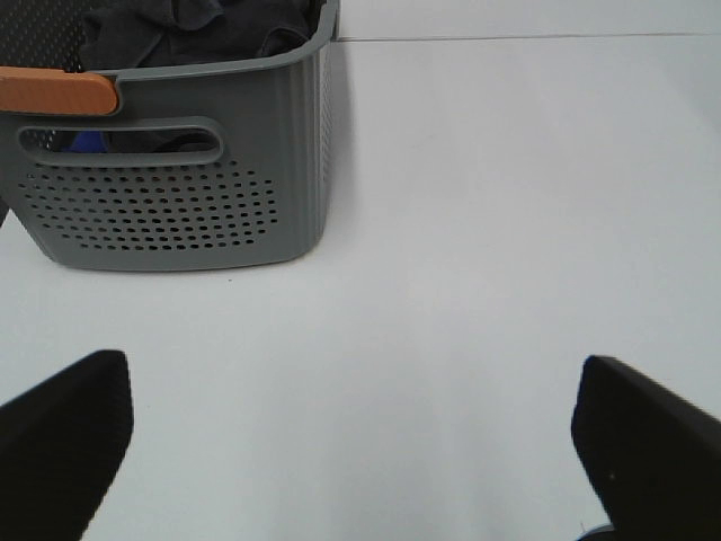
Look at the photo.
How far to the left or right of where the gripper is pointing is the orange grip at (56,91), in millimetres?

161 mm to the left

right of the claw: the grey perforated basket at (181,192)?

no

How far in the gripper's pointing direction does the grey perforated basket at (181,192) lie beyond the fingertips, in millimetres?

268 mm

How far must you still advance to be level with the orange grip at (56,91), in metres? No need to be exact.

0.22 m

